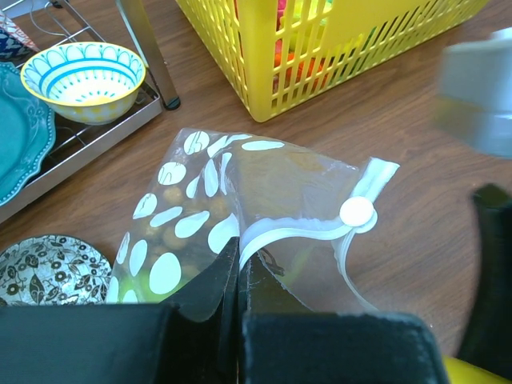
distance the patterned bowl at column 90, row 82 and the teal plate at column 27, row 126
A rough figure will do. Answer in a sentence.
Going straight from the patterned bowl at column 90, row 82 to the teal plate at column 27, row 126 covers 0.09 meters.
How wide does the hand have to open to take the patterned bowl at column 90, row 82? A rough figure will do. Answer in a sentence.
The real-world width of the patterned bowl at column 90, row 82 is close to 0.12 meters.
